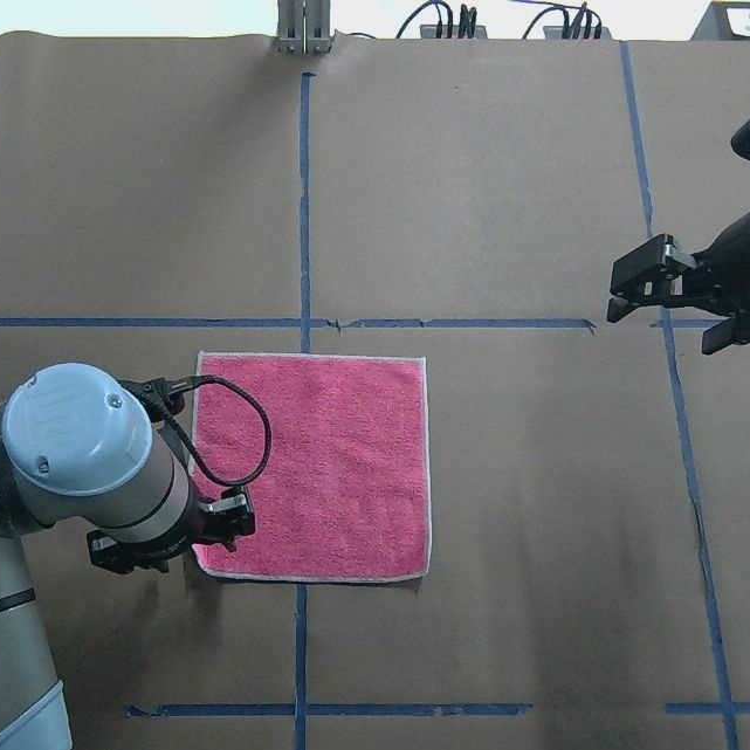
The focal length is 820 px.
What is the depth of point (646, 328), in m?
0.90
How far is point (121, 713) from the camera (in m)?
0.76
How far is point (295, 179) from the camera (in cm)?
96.9
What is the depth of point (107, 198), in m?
0.95
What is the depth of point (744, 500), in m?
0.83
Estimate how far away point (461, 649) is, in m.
0.78
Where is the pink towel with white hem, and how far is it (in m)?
(341, 492), 0.829 m
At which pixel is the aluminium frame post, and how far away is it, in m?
(303, 25), 0.989 m
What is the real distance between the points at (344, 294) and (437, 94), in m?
0.31
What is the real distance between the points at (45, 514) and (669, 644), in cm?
59.6
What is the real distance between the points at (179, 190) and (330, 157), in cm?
18.3
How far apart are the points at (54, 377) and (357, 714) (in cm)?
44.9
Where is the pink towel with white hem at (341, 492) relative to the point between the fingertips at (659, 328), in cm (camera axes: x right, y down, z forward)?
-27.1, 15.2, 12.4
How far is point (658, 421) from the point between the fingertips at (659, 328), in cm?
18.5
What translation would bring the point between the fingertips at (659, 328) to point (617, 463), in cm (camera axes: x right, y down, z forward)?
1.5, 12.4, 14.2
